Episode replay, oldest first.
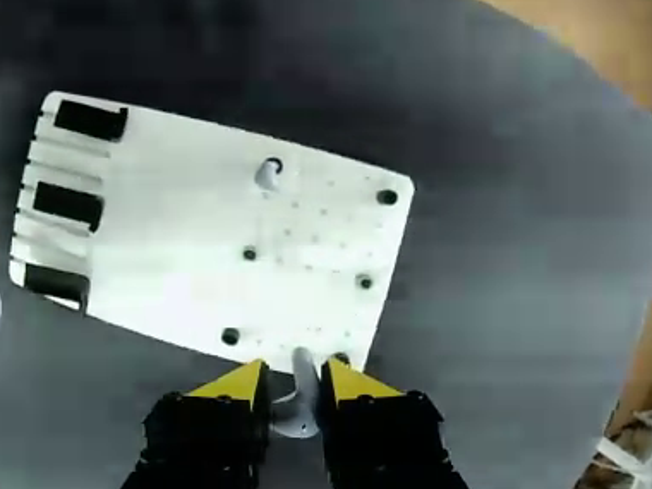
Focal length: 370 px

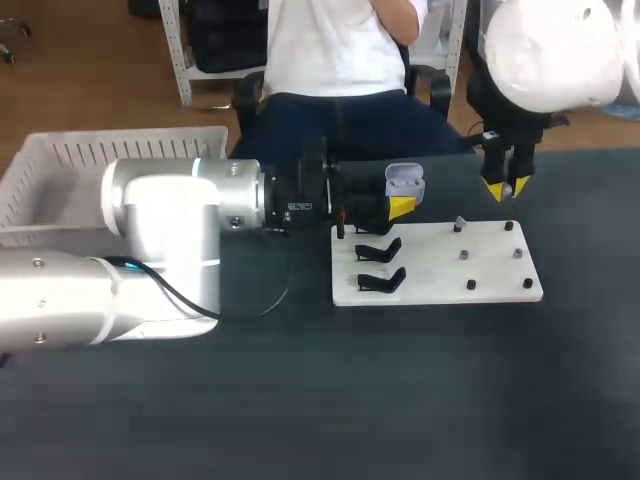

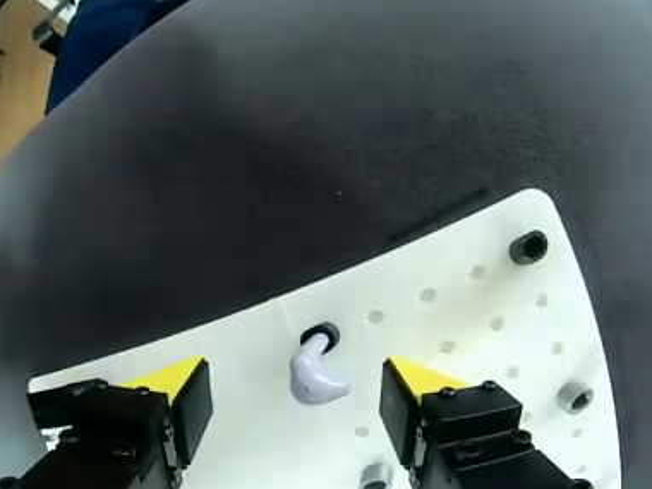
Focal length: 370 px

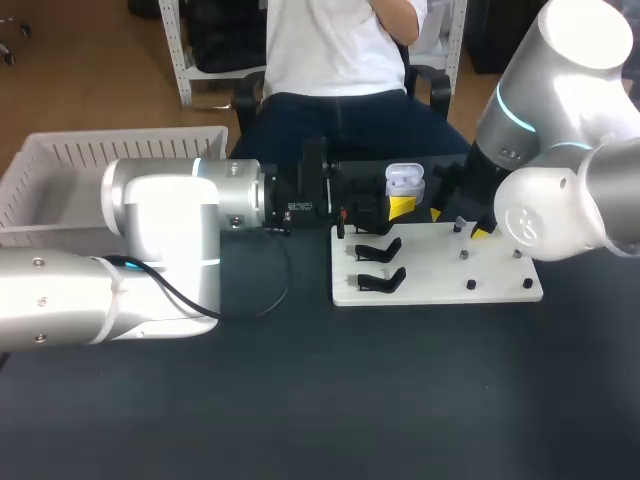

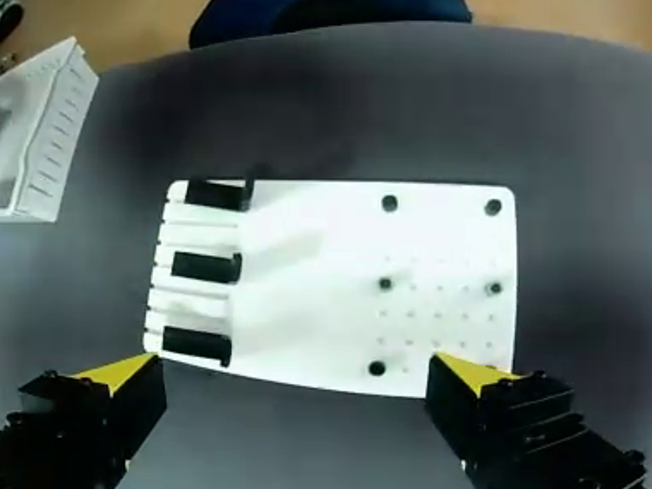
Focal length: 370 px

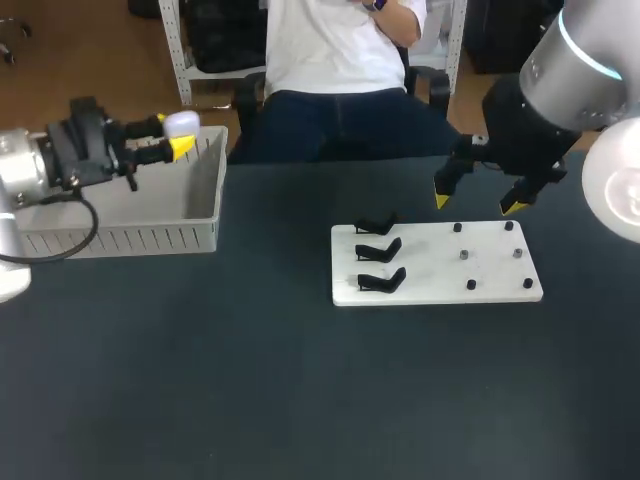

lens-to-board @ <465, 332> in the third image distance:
12.1 cm
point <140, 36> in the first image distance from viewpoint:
22.4 cm
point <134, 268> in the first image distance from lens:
23.2 cm
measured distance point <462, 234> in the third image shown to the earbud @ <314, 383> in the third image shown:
7.3 cm
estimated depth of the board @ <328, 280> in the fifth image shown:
27.0 cm
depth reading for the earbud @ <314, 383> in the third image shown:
9.6 cm
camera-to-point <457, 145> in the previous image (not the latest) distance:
28.2 cm
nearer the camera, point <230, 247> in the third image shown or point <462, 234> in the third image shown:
point <462, 234> in the third image shown
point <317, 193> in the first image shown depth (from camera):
24.6 cm
